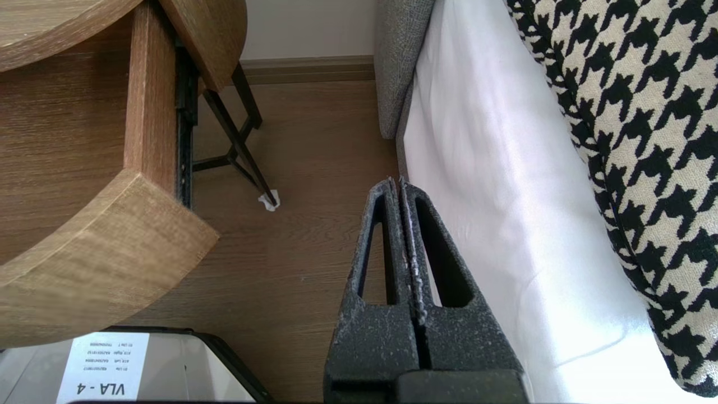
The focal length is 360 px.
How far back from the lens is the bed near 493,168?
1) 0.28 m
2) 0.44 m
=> 1
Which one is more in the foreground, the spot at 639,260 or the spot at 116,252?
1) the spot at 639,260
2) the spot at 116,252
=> 1
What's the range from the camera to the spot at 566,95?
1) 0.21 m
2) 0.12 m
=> 1
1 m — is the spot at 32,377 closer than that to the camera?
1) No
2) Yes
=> 2
